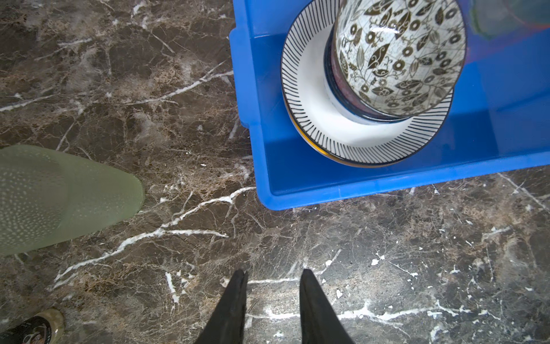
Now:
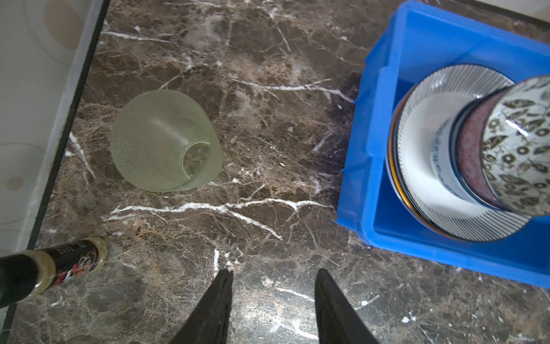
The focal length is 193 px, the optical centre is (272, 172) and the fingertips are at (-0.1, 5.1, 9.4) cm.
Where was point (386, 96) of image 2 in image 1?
[244, 59]
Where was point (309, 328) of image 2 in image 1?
[282, 308]
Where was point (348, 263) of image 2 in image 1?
[300, 231]
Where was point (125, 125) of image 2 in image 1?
out of view
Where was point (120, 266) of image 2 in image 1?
[81, 327]
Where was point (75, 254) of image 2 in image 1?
[16, 336]
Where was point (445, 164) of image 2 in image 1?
[334, 99]
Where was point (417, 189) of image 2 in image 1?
[333, 133]
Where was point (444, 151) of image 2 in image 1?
[327, 86]
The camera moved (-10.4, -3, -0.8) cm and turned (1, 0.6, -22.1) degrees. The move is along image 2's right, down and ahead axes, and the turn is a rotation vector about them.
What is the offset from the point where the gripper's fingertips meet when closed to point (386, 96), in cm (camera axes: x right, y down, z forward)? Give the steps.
Match in image 1: (244, 59)
Lens distortion: small
Corrected for the turn = (244, 59) rotated by (-1, -0.6, 22.1) degrees = (286, 61)
Parallax in x = 286 - 386 = -100 px
Pixels from centre = 286 - 272 = 14 px
Depth = (focal length * move right - pixels from centre * move ahead) / parallax = (193 * (-10.4) - 14 * (-0.8)) / (-100) = (-2007.2 - (-11.2)) / (-100) = -1996 / (-100) = 20.0 cm
Right of the camera: about 11.9 cm
Down from the camera: about -7.4 cm
Offset = (right, down, depth) - fingertips = (11.9, -7.4, 20.0) - (-0.1, 5.1, 9.4) = (12.0, -12.5, 10.6) cm
If I closed now, would that point be between the fingertips? no
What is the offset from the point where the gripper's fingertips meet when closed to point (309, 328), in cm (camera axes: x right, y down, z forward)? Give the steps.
Match in image 1: (282, 308)
Lens distortion: small
Corrected for the turn = (282, 308) rotated by (-1, -0.6, 22.1) degrees = (227, 306)
Parallax in x = 227 - 309 = -82 px
Pixels from centre = 227 - 272 = -45 px
Depth = (focal length * move right - pixels from centre * move ahead) / parallax = (193 * (-10.4) - (-45) * (-0.8)) / (-82) = (-2007.2 - 36) / (-82) = -2043.2 / (-82) = 24.9 cm
Right of the camera: about 4.8 cm
Down from the camera: about 18.8 cm
Offset = (right, down, depth) - fingertips = (4.8, 18.8, 24.9) - (-0.1, 5.1, 9.4) = (4.9, 13.7, 15.5) cm
If I closed now, would that point be between the fingertips? no
